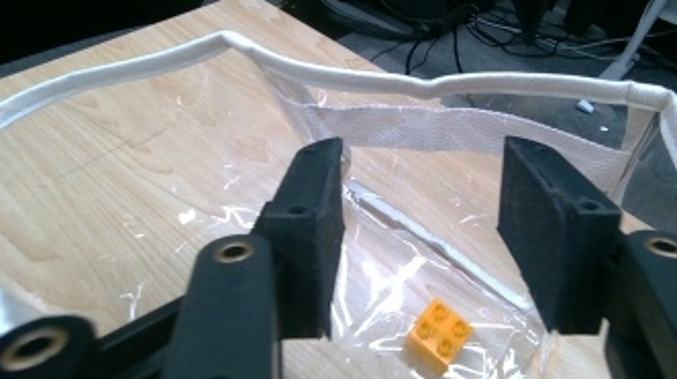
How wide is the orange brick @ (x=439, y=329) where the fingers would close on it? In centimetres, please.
3.1 cm
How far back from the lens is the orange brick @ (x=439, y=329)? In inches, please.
11.1 in
